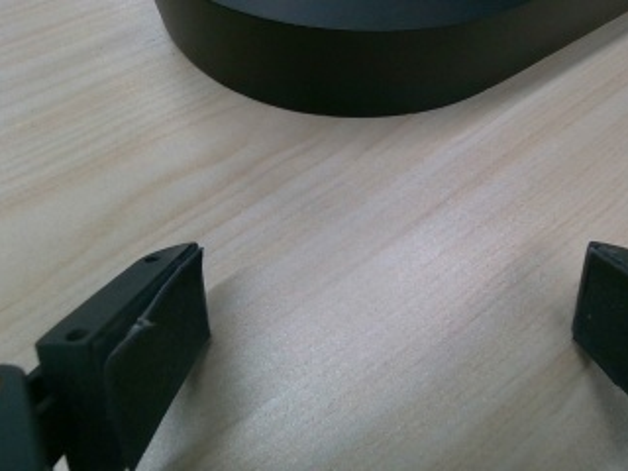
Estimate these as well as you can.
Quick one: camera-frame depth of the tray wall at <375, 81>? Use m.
approximately 0.120 m
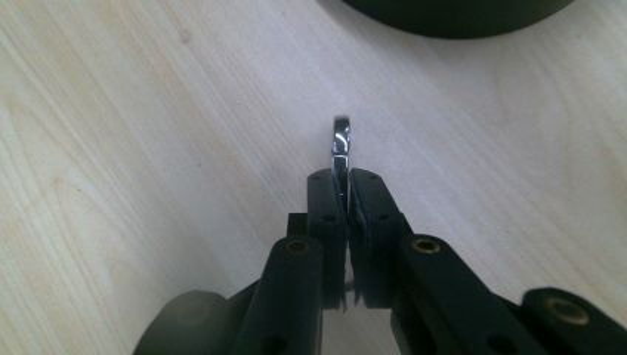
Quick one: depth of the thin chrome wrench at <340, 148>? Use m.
approximately 0.098 m
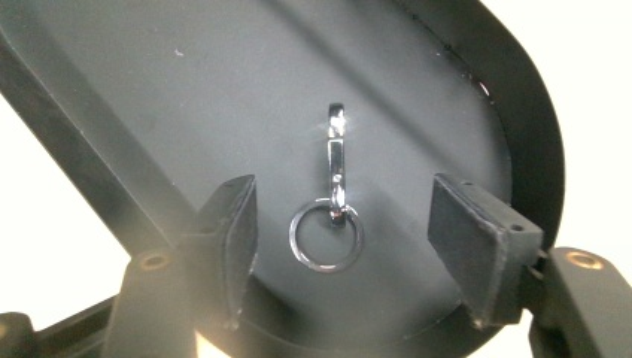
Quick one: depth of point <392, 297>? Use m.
approximately 0.132 m
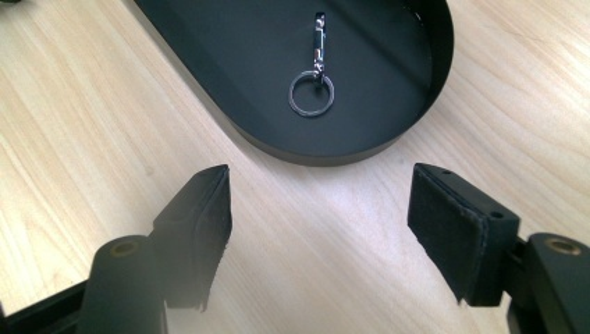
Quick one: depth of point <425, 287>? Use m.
approximately 0.175 m
